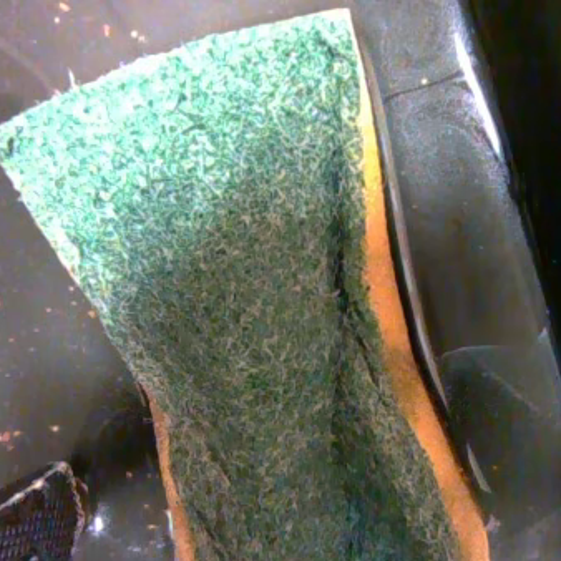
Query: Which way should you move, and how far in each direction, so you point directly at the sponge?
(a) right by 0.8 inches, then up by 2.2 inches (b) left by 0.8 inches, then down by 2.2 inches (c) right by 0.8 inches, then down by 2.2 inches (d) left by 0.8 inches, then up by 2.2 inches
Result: (d)
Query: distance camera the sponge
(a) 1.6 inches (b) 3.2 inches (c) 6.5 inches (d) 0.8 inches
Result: (b)
